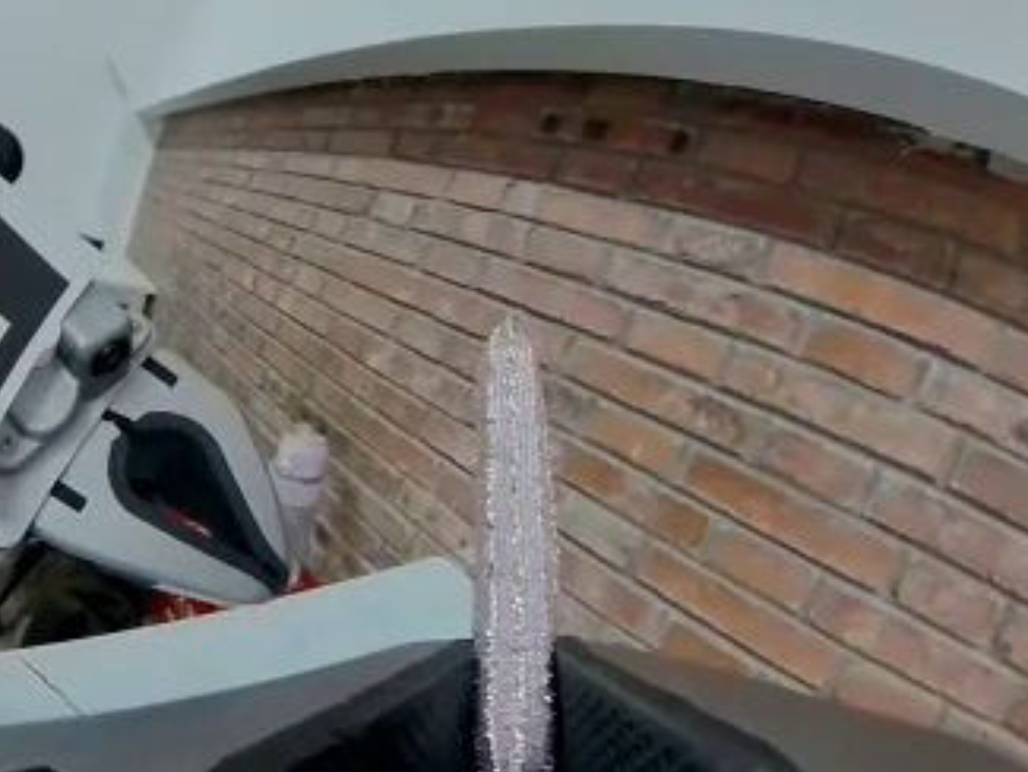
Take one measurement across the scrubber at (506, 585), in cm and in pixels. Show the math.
Real size ≈ 1.9 cm
Edge pixels: (476, 587), (555, 584)
Size in pixels = √((555 − 476)² + (587 − 584)²) = 79 px
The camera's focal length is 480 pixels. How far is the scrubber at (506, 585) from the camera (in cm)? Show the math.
Depth = focal length × real size / size in pixels = 480 × 1.9 / 79 = 11.5 cm
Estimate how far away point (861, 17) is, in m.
0.278
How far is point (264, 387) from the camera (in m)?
0.987
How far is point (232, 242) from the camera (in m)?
1.150
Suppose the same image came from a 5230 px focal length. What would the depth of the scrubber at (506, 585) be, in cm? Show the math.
Depth = focal length × real size / size in pixels = 5230 × 1.9 / 79 = 125.8 cm
